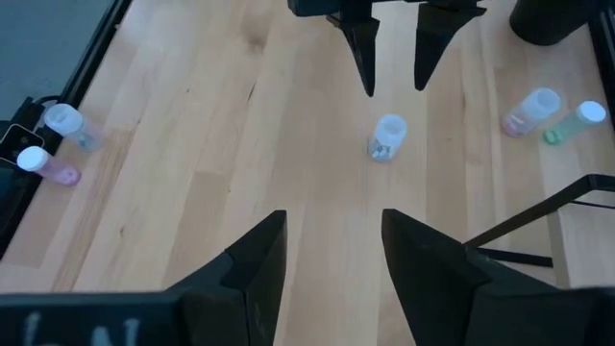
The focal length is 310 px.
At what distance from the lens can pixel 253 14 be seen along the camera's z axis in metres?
0.484

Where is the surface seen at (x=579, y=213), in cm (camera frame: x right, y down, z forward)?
(18.9, 3.0, 21.3)

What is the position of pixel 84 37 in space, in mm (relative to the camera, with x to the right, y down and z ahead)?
(-1114, -669, 1542)

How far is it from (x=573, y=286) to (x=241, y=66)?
1.399 feet

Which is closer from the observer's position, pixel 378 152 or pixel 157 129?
pixel 378 152

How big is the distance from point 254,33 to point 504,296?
488 mm

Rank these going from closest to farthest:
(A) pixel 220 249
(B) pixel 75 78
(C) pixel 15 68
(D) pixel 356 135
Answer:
(A) pixel 220 249, (D) pixel 356 135, (B) pixel 75 78, (C) pixel 15 68

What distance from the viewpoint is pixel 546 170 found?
1.257ft

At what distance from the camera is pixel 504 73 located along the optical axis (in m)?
0.440

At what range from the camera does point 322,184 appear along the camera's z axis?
37.8 cm

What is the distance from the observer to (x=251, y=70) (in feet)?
1.454

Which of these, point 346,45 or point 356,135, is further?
point 346,45

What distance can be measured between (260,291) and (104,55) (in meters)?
0.530

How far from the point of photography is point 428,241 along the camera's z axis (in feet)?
0.263

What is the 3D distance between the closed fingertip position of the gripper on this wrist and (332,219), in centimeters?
25.6

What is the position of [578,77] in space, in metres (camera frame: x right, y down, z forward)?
(0.386, -0.132, 0.436)

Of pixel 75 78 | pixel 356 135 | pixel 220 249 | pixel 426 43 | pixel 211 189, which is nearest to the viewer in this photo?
pixel 426 43

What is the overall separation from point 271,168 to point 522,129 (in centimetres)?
31.7

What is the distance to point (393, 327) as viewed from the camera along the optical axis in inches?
12.54

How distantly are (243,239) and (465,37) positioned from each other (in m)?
0.509

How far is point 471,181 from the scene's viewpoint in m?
0.379

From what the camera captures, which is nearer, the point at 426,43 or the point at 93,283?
the point at 426,43

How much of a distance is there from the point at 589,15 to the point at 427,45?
30.0 centimetres

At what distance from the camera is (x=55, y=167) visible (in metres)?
0.348

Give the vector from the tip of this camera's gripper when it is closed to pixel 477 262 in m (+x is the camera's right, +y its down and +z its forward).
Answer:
(0.028, 0.002, -0.040)

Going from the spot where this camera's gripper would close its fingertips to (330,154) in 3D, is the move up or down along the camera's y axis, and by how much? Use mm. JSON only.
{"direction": "up", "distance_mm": 39}

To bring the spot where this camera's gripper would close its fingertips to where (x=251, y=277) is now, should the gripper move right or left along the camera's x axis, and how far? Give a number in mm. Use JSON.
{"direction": "left", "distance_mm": 22}
